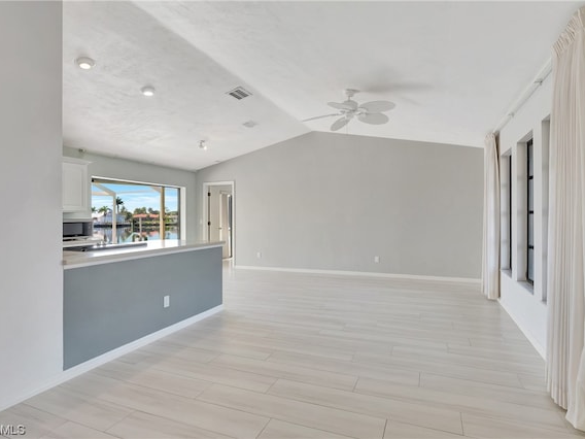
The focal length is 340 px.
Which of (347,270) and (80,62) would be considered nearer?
(80,62)

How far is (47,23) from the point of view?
2.28 metres

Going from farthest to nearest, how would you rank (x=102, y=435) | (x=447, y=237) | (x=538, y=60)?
1. (x=447, y=237)
2. (x=538, y=60)
3. (x=102, y=435)

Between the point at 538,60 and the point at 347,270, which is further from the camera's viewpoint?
the point at 347,270

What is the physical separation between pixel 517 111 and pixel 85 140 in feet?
20.2

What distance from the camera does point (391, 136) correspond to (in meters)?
6.60

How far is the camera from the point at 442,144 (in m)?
6.44

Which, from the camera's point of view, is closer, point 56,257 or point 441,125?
point 56,257

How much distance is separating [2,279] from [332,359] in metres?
2.44

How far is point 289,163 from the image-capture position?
7.62 metres

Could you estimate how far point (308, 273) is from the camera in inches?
286

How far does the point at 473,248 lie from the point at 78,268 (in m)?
6.24

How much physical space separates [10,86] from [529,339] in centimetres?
473

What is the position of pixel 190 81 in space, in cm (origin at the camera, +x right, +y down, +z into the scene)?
(-132, -176, 428)

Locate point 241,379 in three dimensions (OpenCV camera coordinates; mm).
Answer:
(-382, 1194, 2499)

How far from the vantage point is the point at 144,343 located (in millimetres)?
3173

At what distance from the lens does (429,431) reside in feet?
6.22

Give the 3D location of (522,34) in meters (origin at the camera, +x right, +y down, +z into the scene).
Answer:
(1.60, -1.29, 2.37)

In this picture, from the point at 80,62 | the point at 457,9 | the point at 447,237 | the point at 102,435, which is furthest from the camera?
the point at 447,237

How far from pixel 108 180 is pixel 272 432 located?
632 centimetres

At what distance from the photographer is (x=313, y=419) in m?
2.01

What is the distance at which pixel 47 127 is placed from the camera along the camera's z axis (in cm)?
231

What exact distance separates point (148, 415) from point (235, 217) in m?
6.29
